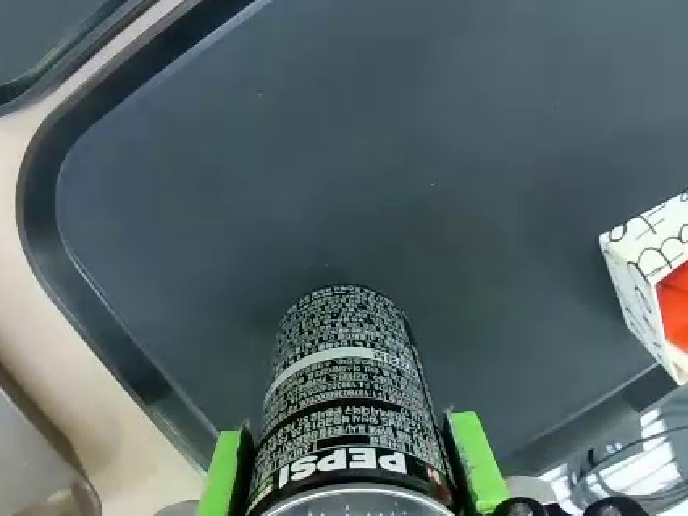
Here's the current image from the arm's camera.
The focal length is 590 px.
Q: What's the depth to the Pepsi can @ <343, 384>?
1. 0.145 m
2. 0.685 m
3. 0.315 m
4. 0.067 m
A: 1
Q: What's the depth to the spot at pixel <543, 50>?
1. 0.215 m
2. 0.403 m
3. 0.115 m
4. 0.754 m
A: 1
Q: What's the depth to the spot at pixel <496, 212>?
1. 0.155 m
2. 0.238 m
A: 2
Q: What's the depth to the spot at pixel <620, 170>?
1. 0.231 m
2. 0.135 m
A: 1
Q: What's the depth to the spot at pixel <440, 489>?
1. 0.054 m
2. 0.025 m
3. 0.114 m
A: 3
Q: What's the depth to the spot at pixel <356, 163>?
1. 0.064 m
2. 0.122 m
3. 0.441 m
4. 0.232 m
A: 4
